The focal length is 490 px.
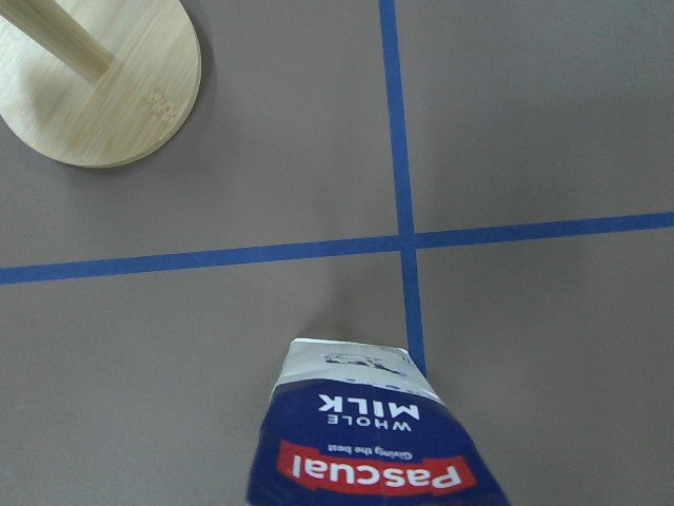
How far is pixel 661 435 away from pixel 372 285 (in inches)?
8.47

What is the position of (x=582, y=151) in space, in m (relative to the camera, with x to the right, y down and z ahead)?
(0.159, -0.068, 0.317)

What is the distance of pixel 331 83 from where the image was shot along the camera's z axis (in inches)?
12.31

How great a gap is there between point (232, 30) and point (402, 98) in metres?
0.117

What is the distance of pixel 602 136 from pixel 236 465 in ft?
1.041

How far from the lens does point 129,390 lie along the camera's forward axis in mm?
311

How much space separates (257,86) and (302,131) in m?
0.040

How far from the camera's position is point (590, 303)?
31.8 centimetres

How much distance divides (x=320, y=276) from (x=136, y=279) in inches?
4.59

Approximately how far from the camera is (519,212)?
0.316m

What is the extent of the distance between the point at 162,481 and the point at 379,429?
209 mm

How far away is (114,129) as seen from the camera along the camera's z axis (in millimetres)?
299

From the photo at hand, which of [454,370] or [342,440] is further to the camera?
[454,370]

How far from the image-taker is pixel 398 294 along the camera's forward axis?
1.031ft

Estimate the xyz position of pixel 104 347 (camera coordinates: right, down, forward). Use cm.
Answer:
(-14.7, 5.8, 31.0)

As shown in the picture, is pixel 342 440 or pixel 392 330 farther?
pixel 392 330

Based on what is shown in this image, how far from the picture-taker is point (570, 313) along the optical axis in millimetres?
318

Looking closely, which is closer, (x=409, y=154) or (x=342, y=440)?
(x=342, y=440)

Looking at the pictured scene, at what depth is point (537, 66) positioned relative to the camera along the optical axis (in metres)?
0.316

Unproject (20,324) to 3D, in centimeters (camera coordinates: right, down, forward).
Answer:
(-20.0, 4.3, 30.9)

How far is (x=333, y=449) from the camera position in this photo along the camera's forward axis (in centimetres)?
15.4
